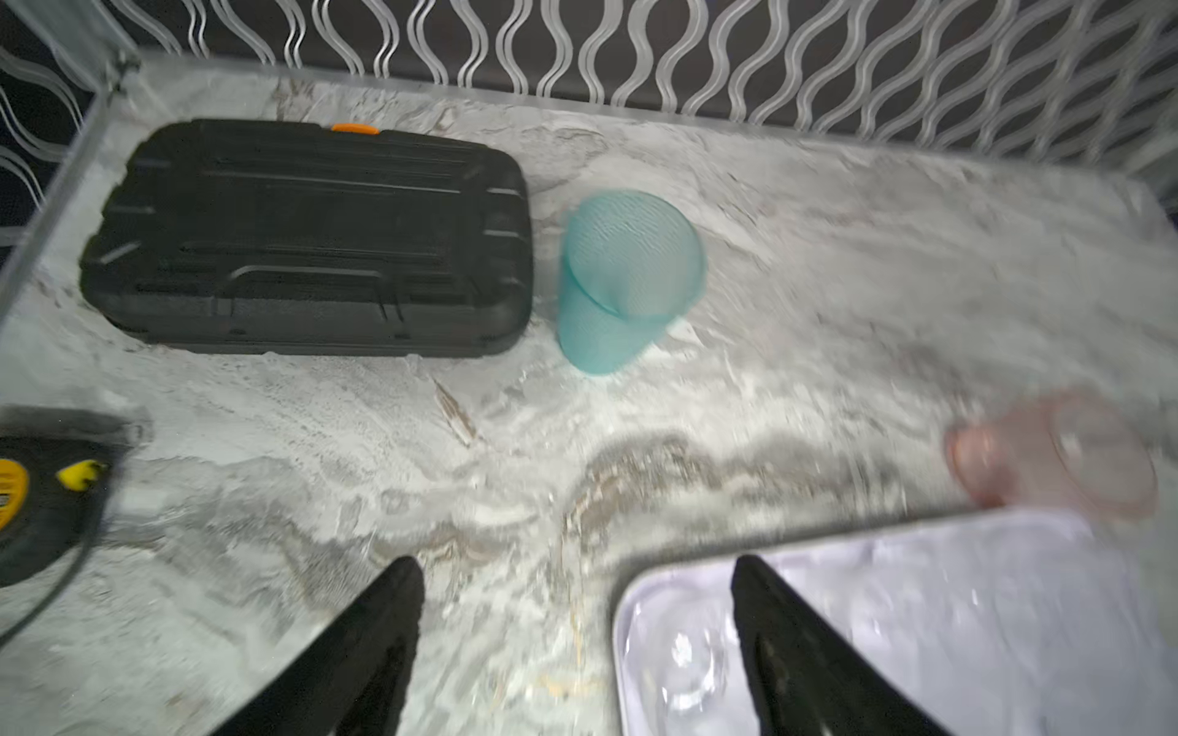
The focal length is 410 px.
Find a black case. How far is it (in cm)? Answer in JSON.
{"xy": [304, 238], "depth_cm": 24.6}
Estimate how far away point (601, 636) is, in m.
0.252
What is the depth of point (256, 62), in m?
0.398
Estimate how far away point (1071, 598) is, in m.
0.301
